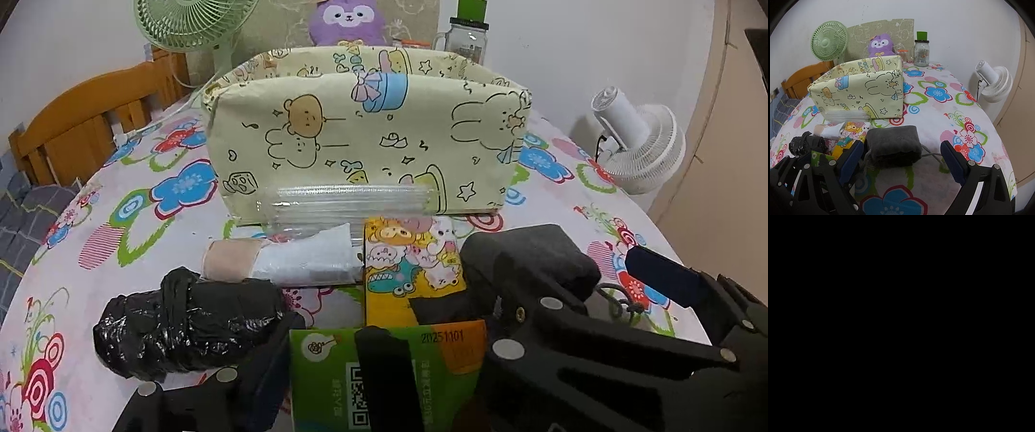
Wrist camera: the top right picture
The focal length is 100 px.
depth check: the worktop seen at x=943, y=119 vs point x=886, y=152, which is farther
The more distant is the worktop seen at x=943, y=119.
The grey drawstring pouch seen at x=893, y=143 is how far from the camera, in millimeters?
Maybe 118 millimeters.
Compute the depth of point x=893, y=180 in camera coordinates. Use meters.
Estimated at 0.116 meters.
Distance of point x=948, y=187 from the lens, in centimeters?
The depth is 10.1 centimeters.
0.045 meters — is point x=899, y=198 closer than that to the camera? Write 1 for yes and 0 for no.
0
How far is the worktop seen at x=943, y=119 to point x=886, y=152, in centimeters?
My estimate is 14.0 centimeters.
